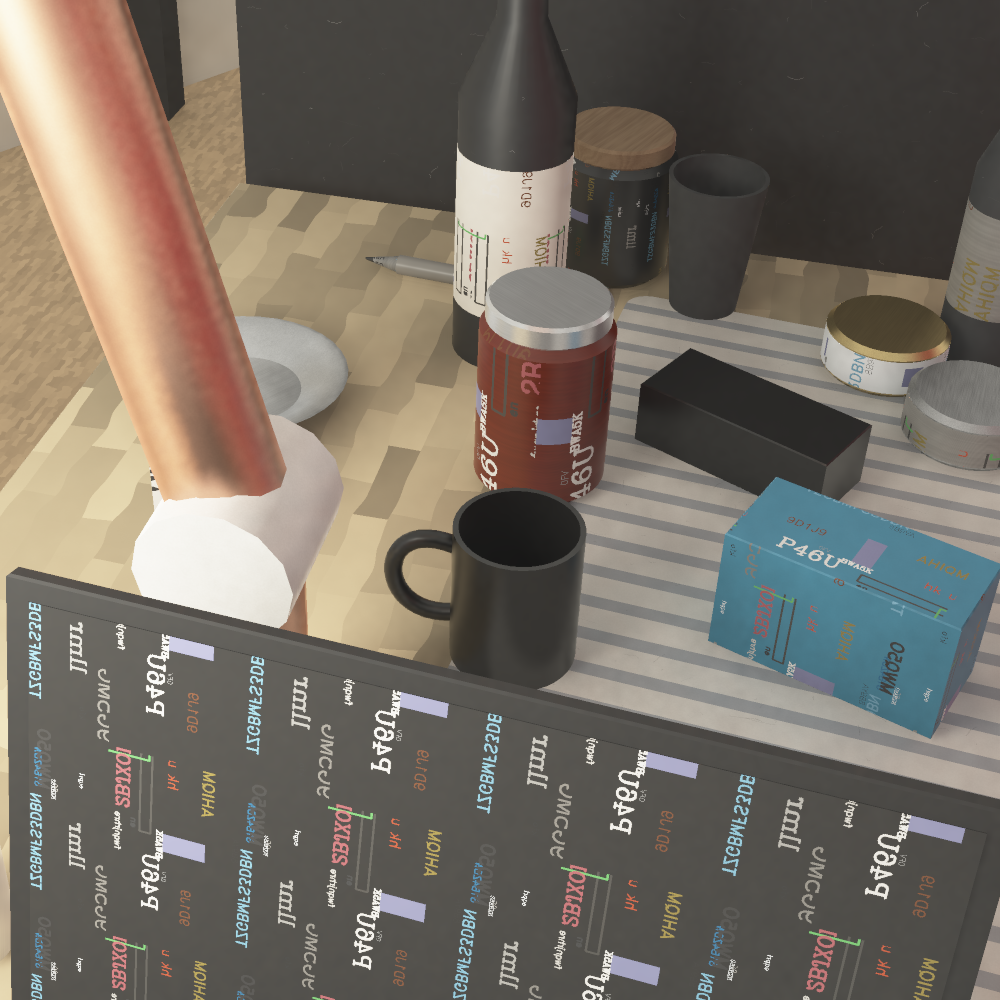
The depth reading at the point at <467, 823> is fifty-seven centimetres.
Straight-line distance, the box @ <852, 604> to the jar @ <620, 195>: forty-four centimetres.
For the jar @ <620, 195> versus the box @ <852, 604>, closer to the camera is the box.
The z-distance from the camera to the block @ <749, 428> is ninety-nine centimetres.
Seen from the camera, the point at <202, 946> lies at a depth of sixty-two centimetres.
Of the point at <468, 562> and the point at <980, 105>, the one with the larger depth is the point at <980, 105>.
